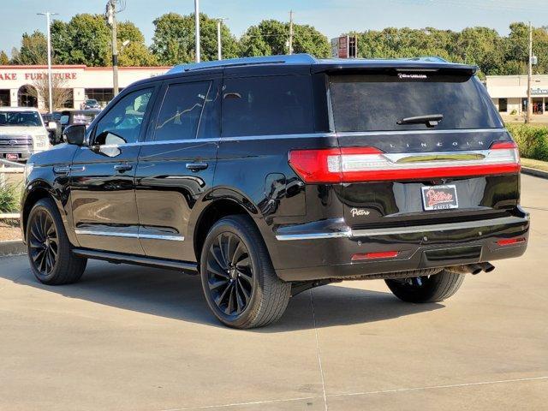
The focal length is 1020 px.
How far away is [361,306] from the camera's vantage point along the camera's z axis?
833 centimetres

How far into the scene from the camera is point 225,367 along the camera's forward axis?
6277 mm

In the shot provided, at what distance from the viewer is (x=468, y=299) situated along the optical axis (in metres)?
8.59

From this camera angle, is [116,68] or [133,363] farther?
[116,68]

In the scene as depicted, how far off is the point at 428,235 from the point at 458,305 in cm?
169

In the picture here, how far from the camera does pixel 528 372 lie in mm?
6008

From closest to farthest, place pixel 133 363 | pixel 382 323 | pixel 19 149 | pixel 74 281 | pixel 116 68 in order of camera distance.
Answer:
pixel 133 363 → pixel 382 323 → pixel 74 281 → pixel 19 149 → pixel 116 68

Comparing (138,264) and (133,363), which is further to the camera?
(138,264)

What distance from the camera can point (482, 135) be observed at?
7.21 m

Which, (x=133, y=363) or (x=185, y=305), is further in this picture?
(x=185, y=305)

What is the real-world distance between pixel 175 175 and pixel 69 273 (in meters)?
2.32

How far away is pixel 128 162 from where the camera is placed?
835 centimetres

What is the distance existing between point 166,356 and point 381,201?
1734 mm

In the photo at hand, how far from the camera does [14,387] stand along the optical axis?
5875 mm

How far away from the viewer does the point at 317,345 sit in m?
6.85

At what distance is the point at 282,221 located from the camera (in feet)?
22.4

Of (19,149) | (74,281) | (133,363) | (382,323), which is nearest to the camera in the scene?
(133,363)

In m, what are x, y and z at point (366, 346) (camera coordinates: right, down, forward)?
(0.62, 0.94, 6.79)

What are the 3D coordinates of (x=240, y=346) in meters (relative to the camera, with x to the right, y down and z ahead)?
(-0.23, 0.95, 6.88)

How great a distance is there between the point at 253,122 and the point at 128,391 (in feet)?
7.77

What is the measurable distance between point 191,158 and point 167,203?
1.51 ft

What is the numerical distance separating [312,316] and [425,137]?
1.82 metres

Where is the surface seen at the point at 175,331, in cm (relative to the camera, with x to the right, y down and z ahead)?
(-72, 92, 741)
